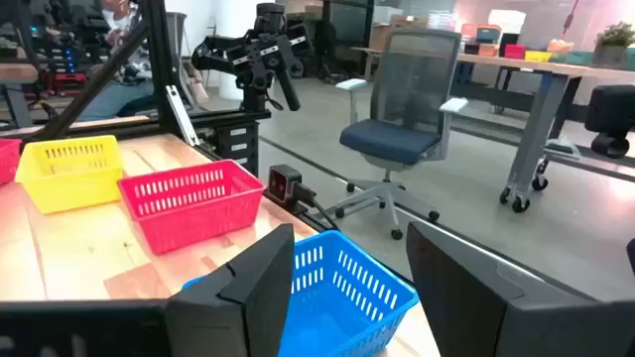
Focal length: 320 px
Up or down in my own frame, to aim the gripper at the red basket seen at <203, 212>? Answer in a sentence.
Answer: In gripper coordinates, the vertical direction toward the red basket seen at <203, 212> is down.
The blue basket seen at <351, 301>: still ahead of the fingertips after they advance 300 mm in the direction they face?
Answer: no
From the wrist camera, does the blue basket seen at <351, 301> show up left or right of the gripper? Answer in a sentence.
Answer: To reach the blue basket seen at <351, 301>, the hand has to go right.
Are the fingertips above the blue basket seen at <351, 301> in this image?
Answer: Yes.
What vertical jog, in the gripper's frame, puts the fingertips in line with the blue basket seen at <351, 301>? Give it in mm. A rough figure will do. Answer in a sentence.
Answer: The up/down offset of the blue basket seen at <351, 301> from the tool axis, in gripper coordinates, is 157 mm down.
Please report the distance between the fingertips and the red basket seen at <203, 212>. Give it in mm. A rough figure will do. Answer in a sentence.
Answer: Measured from the fingertips, the red basket seen at <203, 212> is 297 mm away.
